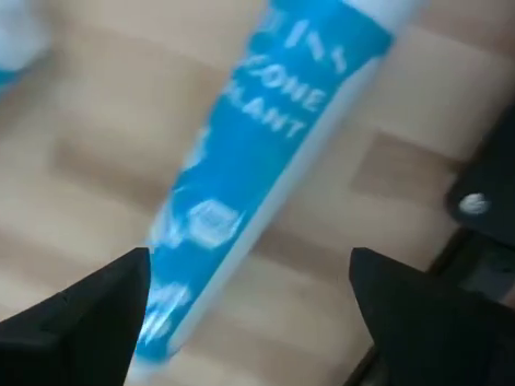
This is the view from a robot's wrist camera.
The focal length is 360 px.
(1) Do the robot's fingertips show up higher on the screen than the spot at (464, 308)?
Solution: yes
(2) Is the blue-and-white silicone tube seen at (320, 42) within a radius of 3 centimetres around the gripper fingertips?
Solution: no
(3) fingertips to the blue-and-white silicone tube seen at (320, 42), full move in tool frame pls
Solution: right by 2.4 centimetres / up by 6.3 centimetres / forward by 3.2 centimetres
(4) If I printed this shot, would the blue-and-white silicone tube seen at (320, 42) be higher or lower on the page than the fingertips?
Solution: higher
